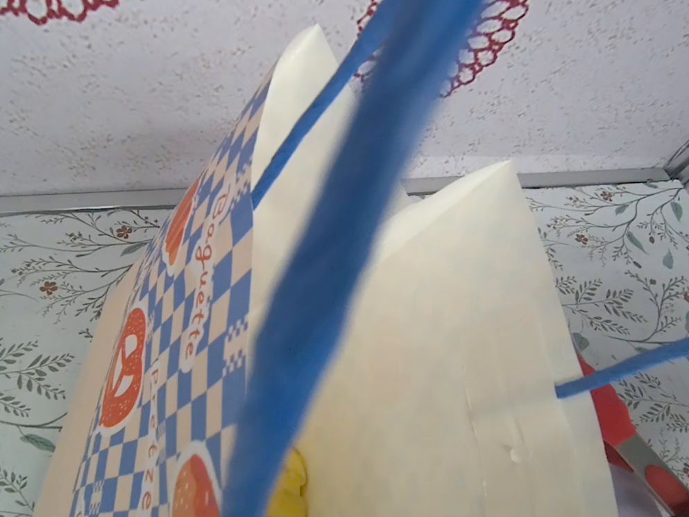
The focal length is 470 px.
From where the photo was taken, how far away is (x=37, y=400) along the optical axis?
349 mm

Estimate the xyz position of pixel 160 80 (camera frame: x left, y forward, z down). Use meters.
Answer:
(0.177, 0.427, -0.159)

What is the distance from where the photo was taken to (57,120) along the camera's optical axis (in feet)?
1.377

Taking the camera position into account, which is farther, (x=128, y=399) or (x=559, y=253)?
(x=559, y=253)

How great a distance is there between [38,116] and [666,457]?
662 mm

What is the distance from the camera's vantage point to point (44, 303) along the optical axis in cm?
39.4

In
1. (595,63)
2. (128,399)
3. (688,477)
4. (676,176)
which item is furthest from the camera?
(676,176)

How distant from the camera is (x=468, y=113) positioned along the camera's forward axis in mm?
591

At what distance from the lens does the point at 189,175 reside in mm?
526

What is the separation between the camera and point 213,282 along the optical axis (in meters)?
0.150

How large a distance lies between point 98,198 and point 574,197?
0.574 metres

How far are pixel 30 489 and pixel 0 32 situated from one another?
347 millimetres

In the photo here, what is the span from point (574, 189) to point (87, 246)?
0.594 m

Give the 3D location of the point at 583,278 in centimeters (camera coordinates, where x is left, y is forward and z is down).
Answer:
(-25.9, 58.5, 2.3)

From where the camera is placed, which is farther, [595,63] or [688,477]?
[595,63]

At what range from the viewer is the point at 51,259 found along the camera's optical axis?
42.0cm

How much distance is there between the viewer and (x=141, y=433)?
15.7cm

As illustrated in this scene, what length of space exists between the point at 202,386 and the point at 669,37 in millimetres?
658

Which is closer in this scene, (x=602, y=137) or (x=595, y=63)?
(x=595, y=63)

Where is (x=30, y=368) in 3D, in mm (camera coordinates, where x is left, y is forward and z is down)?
(275, 361, 90)

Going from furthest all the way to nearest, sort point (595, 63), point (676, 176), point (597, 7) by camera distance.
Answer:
point (676, 176) > point (595, 63) > point (597, 7)

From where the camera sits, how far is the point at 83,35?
37.1 cm

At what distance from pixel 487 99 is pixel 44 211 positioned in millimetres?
505
